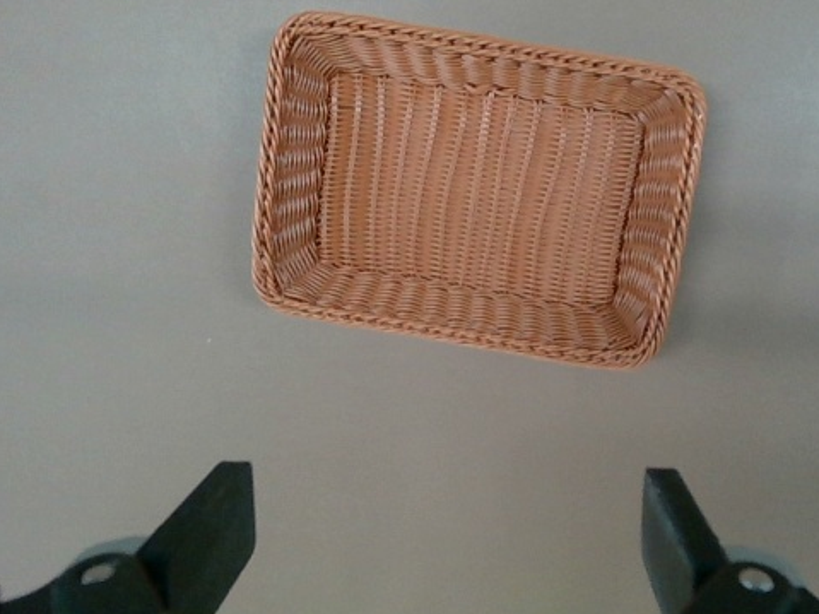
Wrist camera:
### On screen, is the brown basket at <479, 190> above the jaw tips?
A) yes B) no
A)

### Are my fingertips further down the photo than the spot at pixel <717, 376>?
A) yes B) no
A)

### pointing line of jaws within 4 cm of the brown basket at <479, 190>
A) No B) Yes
A)

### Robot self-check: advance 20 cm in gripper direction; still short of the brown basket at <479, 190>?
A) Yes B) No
A)

